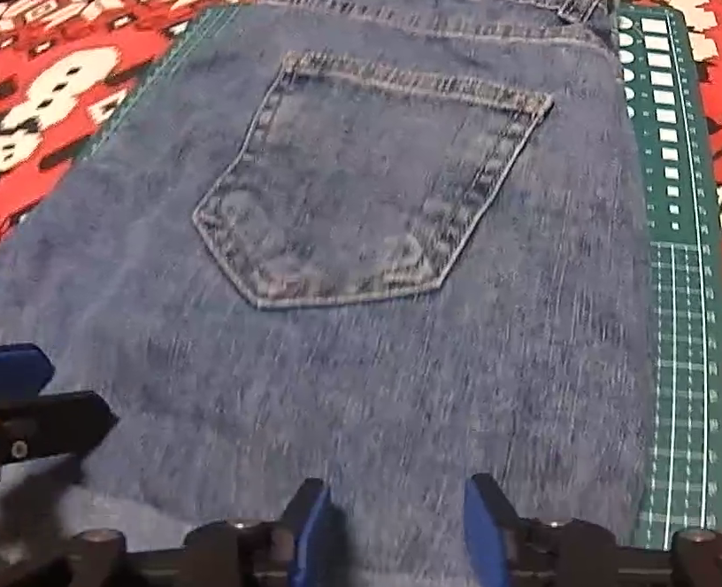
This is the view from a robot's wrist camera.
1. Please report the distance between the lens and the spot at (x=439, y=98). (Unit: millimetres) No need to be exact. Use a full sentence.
The spot at (x=439, y=98) lies at roughly 260 millimetres from the camera.
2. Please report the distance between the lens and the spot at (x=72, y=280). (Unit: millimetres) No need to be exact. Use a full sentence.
The spot at (x=72, y=280) lies at roughly 249 millimetres from the camera.
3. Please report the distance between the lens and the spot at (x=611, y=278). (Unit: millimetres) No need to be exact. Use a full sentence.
The spot at (x=611, y=278) lies at roughly 198 millimetres from the camera.
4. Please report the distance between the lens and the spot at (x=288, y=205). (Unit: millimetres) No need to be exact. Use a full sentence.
The spot at (x=288, y=205) lies at roughly 243 millimetres from the camera.
